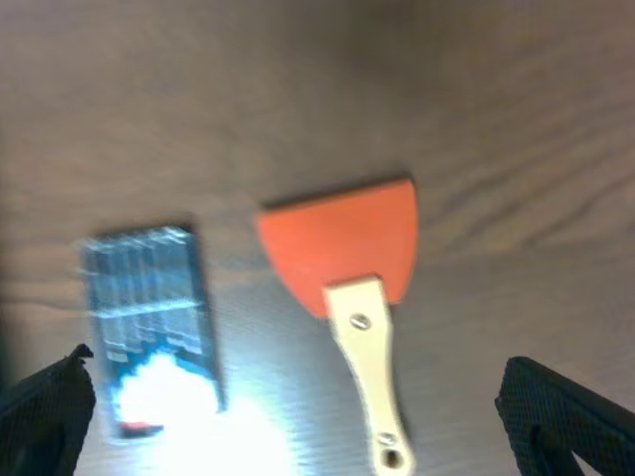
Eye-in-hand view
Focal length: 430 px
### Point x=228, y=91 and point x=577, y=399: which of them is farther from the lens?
point x=228, y=91

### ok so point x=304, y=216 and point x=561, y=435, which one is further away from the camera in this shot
point x=304, y=216

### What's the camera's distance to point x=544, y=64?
0.27 m

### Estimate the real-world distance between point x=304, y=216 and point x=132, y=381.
0.16 m

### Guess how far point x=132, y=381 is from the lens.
0.28 m

